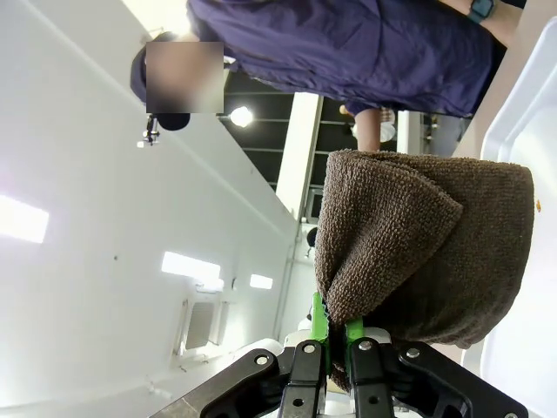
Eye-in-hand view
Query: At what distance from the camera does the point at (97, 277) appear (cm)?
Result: 185.0 centimetres
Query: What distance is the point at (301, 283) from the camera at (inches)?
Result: 222.0 inches
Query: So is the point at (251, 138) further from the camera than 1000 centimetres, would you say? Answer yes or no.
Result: No
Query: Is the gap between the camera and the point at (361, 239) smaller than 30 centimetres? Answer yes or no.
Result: Yes
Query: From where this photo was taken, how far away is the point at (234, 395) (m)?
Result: 0.083 metres
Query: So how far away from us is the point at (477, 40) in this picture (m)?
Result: 0.422 metres
